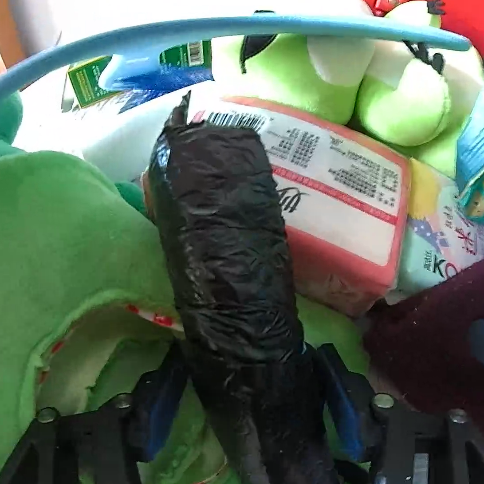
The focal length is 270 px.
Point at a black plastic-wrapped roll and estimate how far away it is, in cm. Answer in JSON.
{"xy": [213, 186], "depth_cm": 6.6}
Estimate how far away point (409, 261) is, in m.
0.095
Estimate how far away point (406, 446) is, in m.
0.049
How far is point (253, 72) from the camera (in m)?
0.106
